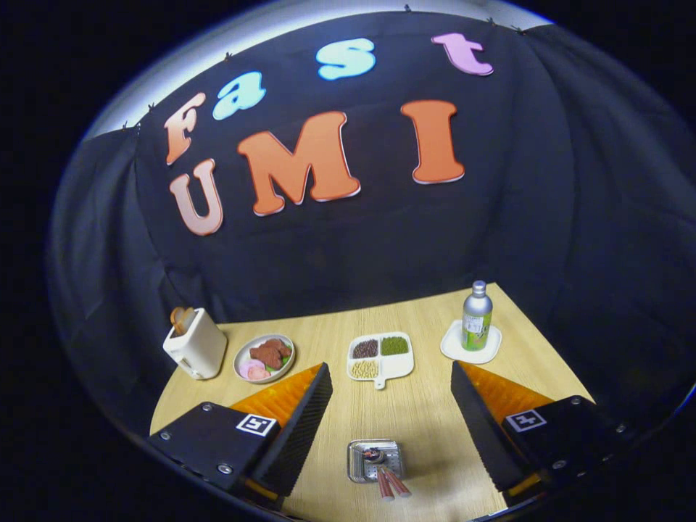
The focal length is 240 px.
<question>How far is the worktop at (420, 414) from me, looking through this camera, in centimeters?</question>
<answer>around 33.6 cm</answer>
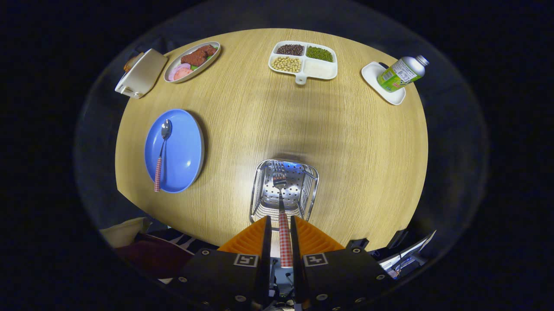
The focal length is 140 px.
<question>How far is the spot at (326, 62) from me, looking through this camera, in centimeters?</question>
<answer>around 23.0 cm</answer>
